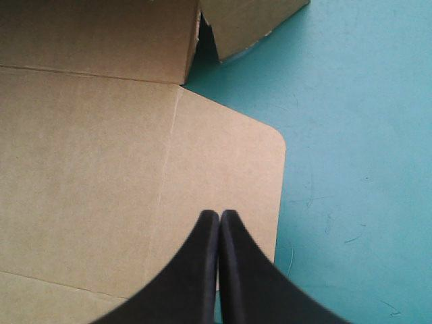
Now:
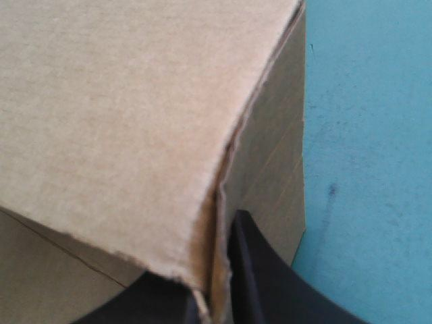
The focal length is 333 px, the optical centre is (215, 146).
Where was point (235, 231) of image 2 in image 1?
on the gripper
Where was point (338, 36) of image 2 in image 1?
out of view
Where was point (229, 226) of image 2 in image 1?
on the gripper
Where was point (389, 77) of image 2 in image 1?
out of view
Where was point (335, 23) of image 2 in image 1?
out of view
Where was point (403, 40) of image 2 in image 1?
out of view
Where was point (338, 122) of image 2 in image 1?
out of view
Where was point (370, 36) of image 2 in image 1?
out of view
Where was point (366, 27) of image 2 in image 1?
out of view
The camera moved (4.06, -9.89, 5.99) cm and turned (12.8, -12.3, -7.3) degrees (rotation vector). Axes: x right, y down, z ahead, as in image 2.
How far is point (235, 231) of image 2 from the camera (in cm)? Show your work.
In image 1: it moves with the camera, so can't triangulate
Estimated depth ≈ 10.0 cm
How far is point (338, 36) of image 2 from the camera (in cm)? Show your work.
In image 1: out of view, so can't triangulate
Estimated depth ≈ 30.6 cm
